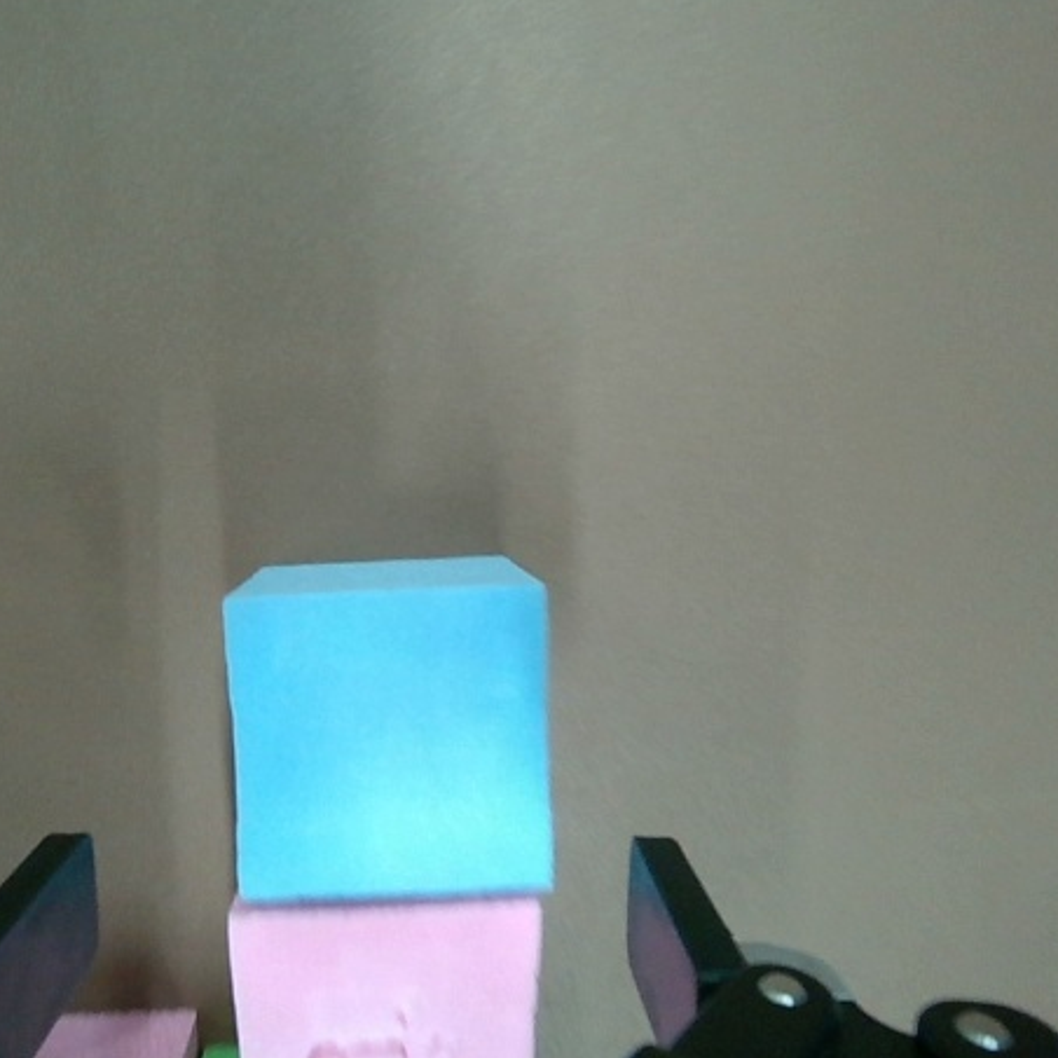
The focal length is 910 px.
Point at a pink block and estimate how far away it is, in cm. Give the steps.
Position in the image: (361, 998)
Endpoints: (235, 997), (534, 997)
Span in pixels = 534 - 235 = 299 px
Real span ≈ 5.6 cm
Depth = focal length × real span / span in pixels = 910 × 5.6 / 299 = 17.0 cm
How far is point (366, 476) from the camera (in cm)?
22.4
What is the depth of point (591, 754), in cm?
23.2
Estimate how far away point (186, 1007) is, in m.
0.233
